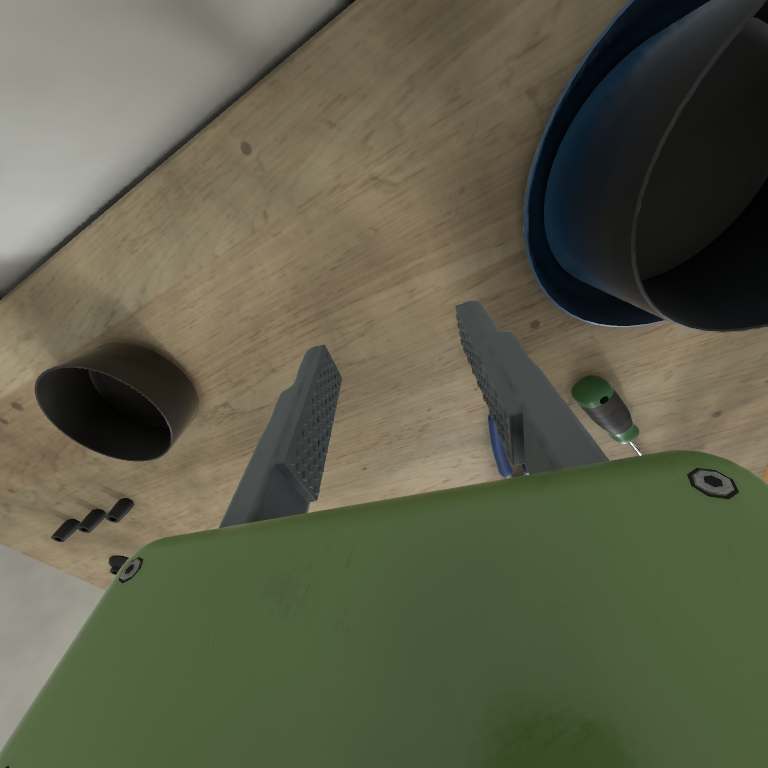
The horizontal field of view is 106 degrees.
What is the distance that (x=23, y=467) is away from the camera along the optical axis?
0.41 m

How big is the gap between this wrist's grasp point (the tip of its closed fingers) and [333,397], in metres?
0.04

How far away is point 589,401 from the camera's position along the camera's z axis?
27.5 centimetres

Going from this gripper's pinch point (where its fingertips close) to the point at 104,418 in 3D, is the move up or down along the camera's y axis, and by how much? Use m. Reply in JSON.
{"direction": "down", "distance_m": 0.062}

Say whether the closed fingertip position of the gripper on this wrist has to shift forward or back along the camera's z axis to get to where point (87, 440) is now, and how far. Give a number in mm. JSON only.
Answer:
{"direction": "forward", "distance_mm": 158}

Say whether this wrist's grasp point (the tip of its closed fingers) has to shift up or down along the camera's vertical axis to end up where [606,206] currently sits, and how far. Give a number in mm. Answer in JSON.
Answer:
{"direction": "up", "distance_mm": 67}

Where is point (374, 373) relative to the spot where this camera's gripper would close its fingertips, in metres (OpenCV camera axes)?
(-0.015, 0.012, 0.158)

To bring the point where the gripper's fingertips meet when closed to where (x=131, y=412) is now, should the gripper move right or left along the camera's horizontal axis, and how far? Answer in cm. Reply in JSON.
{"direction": "left", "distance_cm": 30.7}

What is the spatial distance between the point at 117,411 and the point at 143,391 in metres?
0.12

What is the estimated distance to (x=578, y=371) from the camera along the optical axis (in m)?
0.29

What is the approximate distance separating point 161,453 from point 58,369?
0.379 feet

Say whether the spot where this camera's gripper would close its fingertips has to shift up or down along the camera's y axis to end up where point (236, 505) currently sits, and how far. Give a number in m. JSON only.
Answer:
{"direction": "down", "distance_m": 0.055}

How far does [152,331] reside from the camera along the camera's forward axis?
28.4cm

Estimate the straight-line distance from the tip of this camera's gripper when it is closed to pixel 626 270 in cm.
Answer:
12.5

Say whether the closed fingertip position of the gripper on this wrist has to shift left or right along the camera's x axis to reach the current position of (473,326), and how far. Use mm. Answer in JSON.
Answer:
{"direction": "right", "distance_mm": 29}

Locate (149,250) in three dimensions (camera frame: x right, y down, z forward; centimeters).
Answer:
(-19.9, -11.3, 24.2)

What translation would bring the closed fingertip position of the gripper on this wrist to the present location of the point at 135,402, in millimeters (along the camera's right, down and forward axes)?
(-294, 45, 188)

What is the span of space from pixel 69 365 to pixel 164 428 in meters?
0.13

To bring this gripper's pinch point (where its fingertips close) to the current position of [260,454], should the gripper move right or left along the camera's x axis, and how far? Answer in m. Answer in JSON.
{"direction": "left", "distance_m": 0.043}

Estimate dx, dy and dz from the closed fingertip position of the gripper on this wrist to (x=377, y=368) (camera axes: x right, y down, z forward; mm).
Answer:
(-12, 7, 154)
